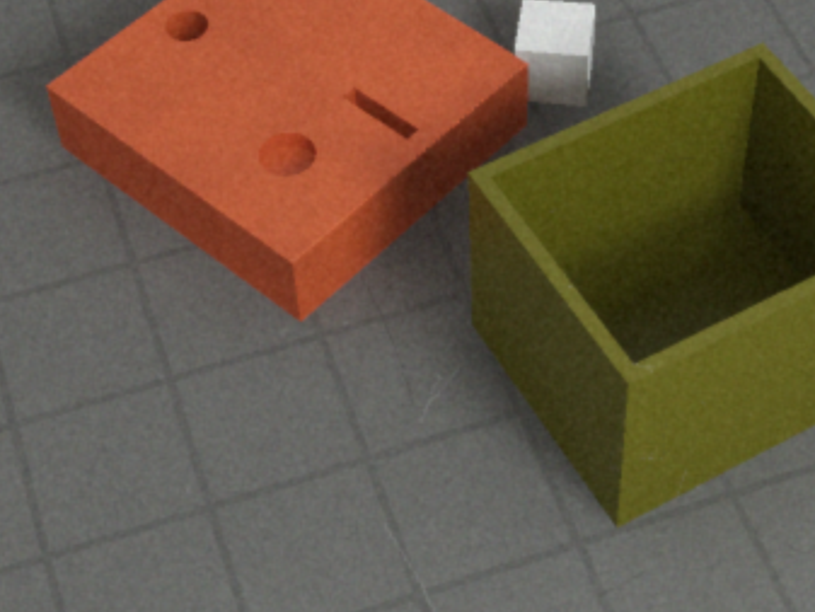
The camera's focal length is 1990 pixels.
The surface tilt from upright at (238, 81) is 90 degrees.
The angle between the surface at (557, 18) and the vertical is 90 degrees.
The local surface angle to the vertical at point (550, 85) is 0 degrees.
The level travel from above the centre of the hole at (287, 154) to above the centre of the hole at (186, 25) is 3 inches.
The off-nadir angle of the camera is 37 degrees.
